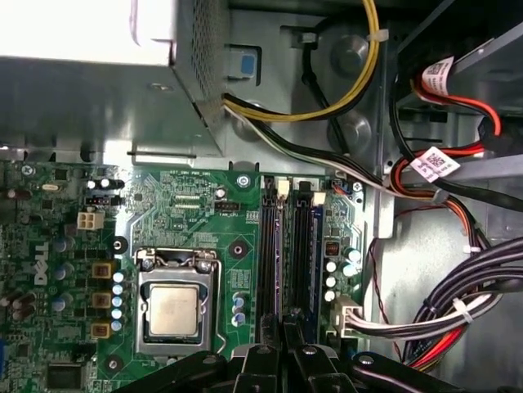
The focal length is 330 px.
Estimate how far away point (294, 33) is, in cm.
21.6
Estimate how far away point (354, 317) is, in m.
0.182
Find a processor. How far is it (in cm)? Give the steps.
Position in the image: (175, 311)
Opposite edges: (171, 336), (173, 284)
Span in the image = sqrt((173 - 171)**2 + (336 - 284)**2) = 52 px
Real span ~ 3.3 cm
Distance = focal length * real span / span in the image = 330 * 3.3 / 52 = 20.9 cm
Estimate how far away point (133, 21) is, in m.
0.061
